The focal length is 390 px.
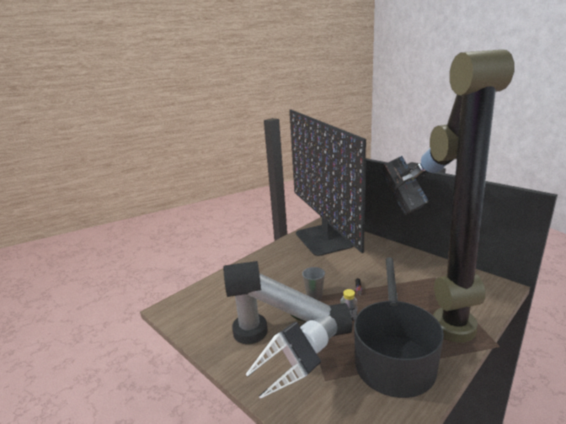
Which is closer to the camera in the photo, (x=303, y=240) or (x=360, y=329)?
(x=360, y=329)

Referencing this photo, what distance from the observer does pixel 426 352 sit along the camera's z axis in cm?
96.4

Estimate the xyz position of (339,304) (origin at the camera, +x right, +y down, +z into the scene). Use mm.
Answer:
(140, 228, 950)

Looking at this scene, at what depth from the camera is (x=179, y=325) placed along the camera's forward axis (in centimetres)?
113.7

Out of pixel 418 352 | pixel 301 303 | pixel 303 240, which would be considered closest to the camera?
pixel 301 303

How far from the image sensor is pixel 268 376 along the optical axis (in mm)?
943

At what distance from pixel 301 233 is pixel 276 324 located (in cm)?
53.9

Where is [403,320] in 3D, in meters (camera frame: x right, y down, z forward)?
(0.313, 0.282, 0.996)

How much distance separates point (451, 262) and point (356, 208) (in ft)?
1.152

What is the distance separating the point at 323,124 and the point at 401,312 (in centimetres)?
67.4

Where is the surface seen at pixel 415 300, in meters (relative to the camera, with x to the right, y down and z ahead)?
(0.399, 0.267, 1.158)

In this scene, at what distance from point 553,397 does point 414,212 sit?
4.097 feet

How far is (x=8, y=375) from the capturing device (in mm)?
2195

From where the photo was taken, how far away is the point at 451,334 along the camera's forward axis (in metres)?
0.984

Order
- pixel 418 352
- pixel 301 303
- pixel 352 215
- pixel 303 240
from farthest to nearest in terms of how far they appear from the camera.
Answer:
1. pixel 303 240
2. pixel 352 215
3. pixel 418 352
4. pixel 301 303

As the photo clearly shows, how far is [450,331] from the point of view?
3.233ft

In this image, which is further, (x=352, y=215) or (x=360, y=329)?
(x=352, y=215)

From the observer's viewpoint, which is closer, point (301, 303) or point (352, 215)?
point (301, 303)

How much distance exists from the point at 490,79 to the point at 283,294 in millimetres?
630

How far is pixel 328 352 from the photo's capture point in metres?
0.998

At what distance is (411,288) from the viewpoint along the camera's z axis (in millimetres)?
1212

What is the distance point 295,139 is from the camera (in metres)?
1.616

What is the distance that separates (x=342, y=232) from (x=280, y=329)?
1.395 feet
